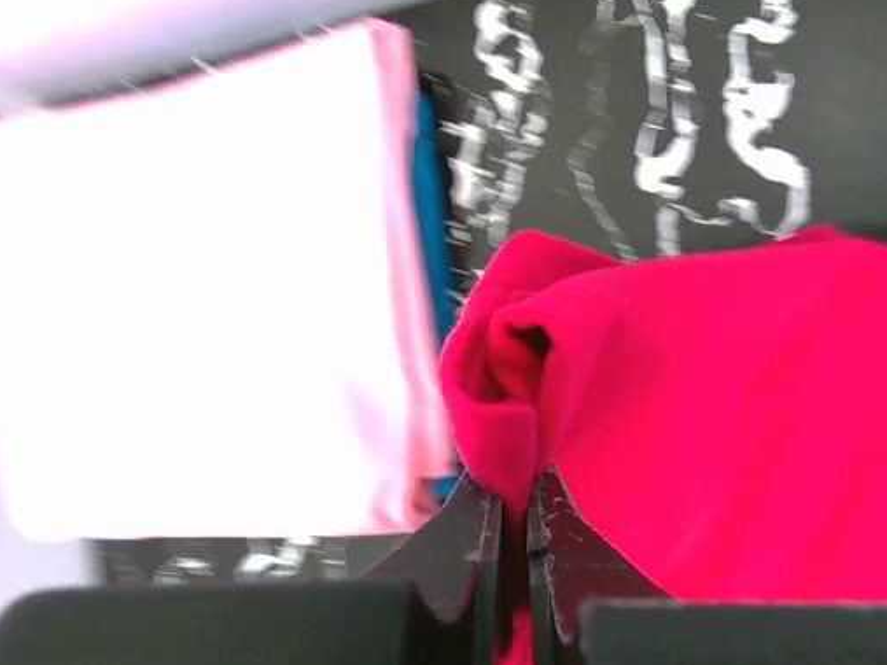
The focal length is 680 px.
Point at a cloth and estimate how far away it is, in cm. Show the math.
Pixel: (209, 356)
Opposite edges: (185, 81), (231, 534)
Apparent size = √((231 − 185)² + (534 − 81)²) = 455 px
Real size ≈ 21.1 cm
Distance = focal length × real size / apparent size = 680 × 21.1 / 455 = 31.5 cm
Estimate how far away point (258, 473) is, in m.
0.306
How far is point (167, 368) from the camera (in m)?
0.315
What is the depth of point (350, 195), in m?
0.284
